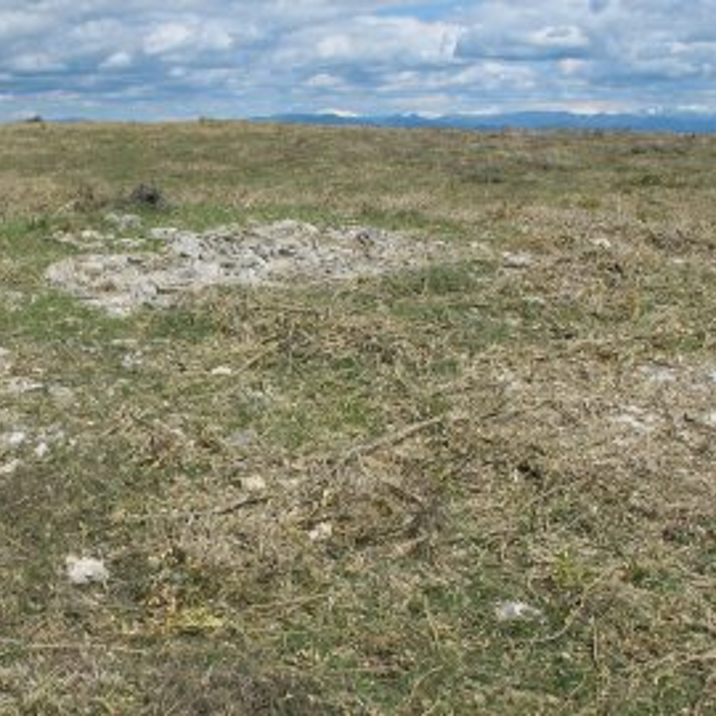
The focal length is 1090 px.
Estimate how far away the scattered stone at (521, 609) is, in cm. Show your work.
Endpoints: (494, 610), (541, 611)
True size ~ 25.2 cm
Size in the image = sqrt((541 - 494)**2 + (611 - 610)**2) = 47 px
Depth = focal length * true size / size in the image = 1090 * 25.2 / 47 = 584.4 cm
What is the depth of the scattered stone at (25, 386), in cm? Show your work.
Endpoints: (2, 385), (44, 385)
True size ~ 34.6 cm
Size in the image = 44 - 2 = 42 px
Depth = focal length * true size / size in the image = 1090 * 34.6 / 42 = 898.0 cm
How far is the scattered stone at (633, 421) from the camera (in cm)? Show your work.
Endpoints: (616, 411), (657, 429)
True size ~ 32.4 cm
Size in the image = sqrt((657 - 616)**2 + (429 - 411)**2) = 45 px
Depth = focal length * true size / size in the image = 1090 * 32.4 / 45 = 784.8 cm
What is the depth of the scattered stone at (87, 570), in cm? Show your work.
Endpoints: (65, 569), (110, 571)
True size ~ 26.0 cm
Size in the image = sqrt((110 - 65)**2 + (571 - 569)**2) = 45 px
Depth = focal length * true size / size in the image = 1090 * 26.0 / 45 = 629.8 cm
